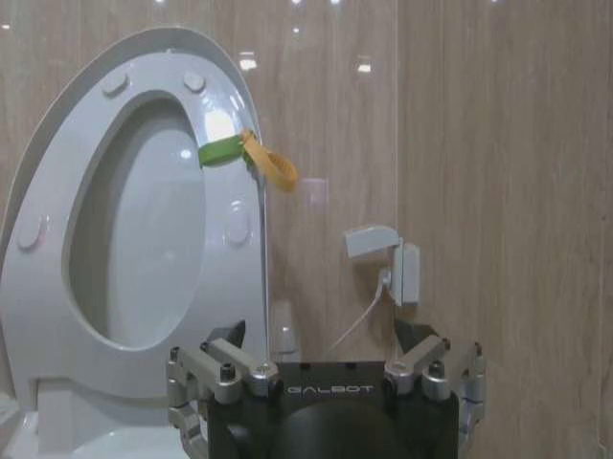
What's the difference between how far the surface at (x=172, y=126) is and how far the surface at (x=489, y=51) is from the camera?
8.2 cm.

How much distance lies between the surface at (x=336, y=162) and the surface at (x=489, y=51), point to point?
32.1 cm.

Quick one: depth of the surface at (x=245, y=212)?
44.3 cm.

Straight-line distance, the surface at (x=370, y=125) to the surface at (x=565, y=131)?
38.9 cm.

